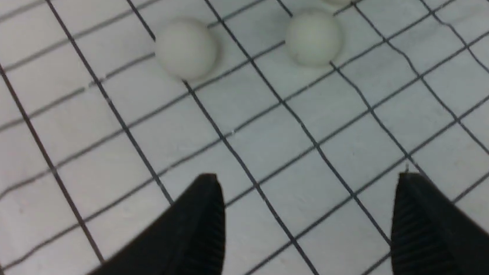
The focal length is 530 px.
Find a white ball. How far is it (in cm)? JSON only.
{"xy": [186, 47], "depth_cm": 34.1}
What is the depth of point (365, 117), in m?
0.366
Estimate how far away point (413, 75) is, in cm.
38.7
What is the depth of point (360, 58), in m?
0.388
